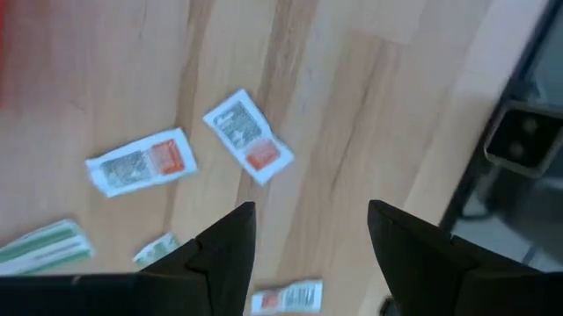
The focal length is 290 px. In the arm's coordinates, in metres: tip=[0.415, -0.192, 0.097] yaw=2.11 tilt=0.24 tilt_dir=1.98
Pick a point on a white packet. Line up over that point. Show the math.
White packet: at (237, 121)
Going straight down, the gripper lands at: (267, 141)
Offset right in the image ≈ -0.019 m
Offset up in the image ≈ 0.015 m
Image right, in the arm's axes = (cos(yaw), sin(yaw)) = (cos(2.11), sin(2.11)) = (-0.513, 0.858)
Image up, in the arm's axes = (-sin(yaw), cos(yaw)) = (-0.858, -0.513)
Move = offset right × image right + offset up × image up = -0.019 × (-0.513, 0.858) + 0.015 × (-0.858, -0.513) = (-0.003, -0.024) m
New position = tip + move = (0.415, -0.192) + (-0.003, -0.024) = (0.412, -0.216) m
Distance to move = √((-0.003)² + (-0.024)²) = 0.024 m
Lined up before moving (within 0.02 m)? 0.024 ≥ 0.02, so no
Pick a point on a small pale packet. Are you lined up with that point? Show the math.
Small pale packet: at (296, 298)
Going straight down, the gripper lands at: (267, 141)
Offset right in the image ≈ 0.021 m
Offset up in the image ≈ -0.149 m
Image right, in the arm's axes = (cos(yaw), sin(yaw)) = (cos(2.11), sin(2.11)) = (-0.513, 0.858)
Image up, in the arm's axes = (-sin(yaw), cos(yaw)) = (-0.858, -0.513)
Move = offset right × image right + offset up × image up = 0.021 × (-0.513, 0.858) + (-0.149) × (-0.858, -0.513) = (0.117, 0.094) m
New position = tip + move = (0.415, -0.192) + (0.117, 0.094) = (0.532, -0.098) m
Distance to move = √(0.117² + 0.094²) = 0.150 m
Lined up (within 0.02 m)? 0.150 ≥ 0.02, so no
